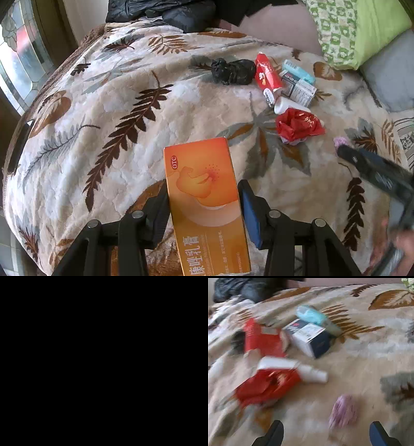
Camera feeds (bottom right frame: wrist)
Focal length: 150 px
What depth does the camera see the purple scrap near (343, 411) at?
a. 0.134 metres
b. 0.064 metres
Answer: a. 0.134 metres
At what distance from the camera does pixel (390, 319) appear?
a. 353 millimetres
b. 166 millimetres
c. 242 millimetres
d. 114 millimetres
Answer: c. 242 millimetres
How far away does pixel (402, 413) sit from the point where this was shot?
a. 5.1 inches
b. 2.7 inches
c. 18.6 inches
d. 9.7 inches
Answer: a. 5.1 inches
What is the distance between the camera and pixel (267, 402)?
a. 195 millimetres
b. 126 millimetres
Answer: a. 195 millimetres
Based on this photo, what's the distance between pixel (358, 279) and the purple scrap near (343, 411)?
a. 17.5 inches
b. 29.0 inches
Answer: a. 17.5 inches
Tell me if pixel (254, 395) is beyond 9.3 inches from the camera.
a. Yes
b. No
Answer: b. No
